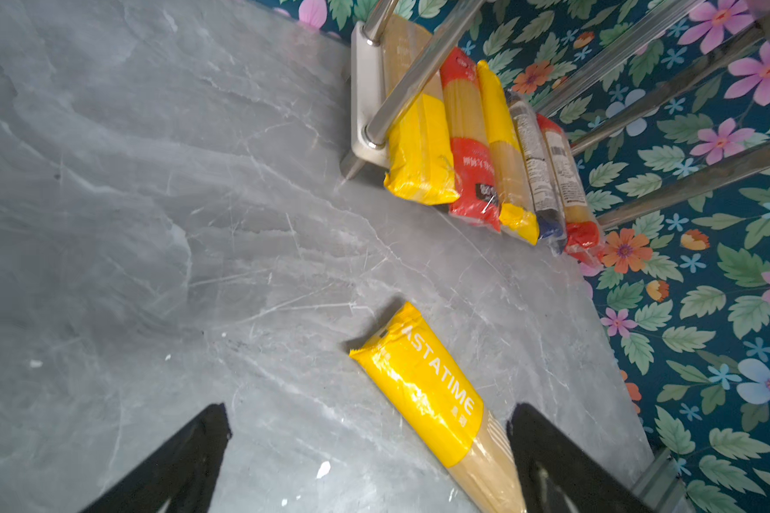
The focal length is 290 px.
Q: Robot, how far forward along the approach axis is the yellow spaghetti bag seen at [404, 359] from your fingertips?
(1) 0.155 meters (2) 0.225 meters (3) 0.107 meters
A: (1) 0.155 meters
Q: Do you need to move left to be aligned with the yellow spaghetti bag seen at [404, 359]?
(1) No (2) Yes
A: (1) No
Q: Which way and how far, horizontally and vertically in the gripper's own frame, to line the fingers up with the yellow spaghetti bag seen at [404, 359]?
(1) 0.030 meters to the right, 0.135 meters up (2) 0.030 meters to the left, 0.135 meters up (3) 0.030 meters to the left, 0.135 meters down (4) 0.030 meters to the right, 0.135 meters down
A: (4) 0.030 meters to the right, 0.135 meters down
